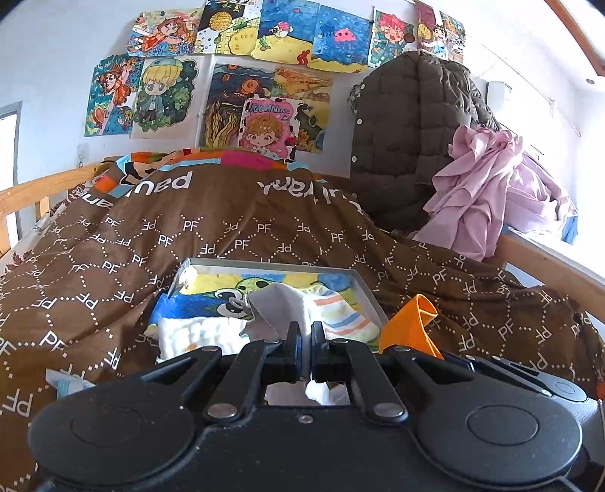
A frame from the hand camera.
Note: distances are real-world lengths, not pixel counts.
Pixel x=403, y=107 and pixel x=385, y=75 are 0.15 metres apart.
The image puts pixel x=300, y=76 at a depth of 1.01 metres.
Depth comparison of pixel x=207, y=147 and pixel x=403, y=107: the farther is pixel x=207, y=147.
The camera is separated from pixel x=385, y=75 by 0.79 metres.
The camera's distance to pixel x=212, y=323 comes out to 0.32 metres.
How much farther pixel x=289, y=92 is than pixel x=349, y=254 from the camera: 0.38 metres.
